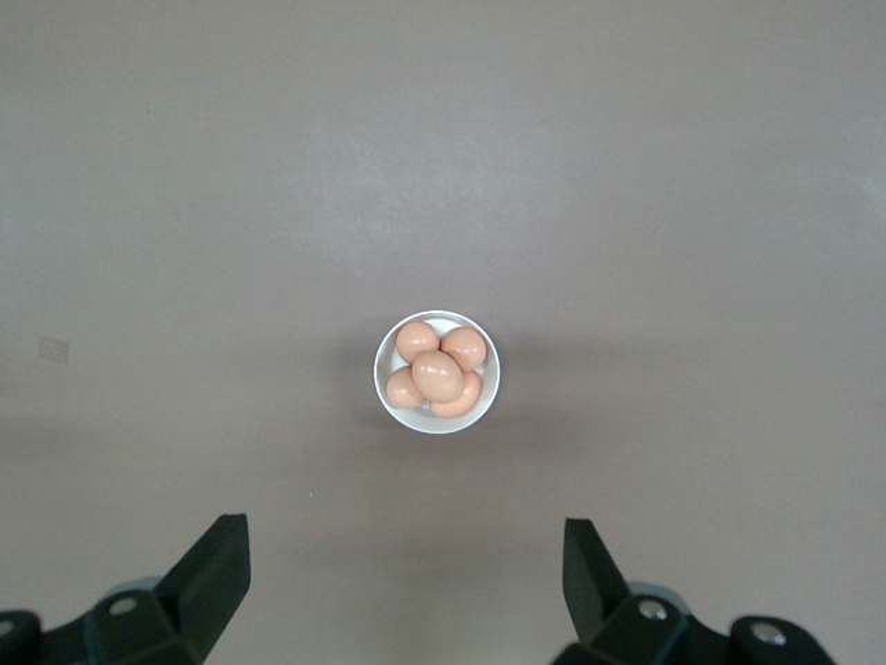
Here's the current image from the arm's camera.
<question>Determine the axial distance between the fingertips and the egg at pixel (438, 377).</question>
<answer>32.2cm.</answer>
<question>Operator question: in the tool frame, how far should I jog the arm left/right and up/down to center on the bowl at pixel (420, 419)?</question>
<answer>1.1cm left; 6.2cm down.</answer>
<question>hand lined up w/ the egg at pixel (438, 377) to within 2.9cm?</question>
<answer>Yes.</answer>
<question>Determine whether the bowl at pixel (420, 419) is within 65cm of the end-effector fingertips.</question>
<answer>Yes.</answer>
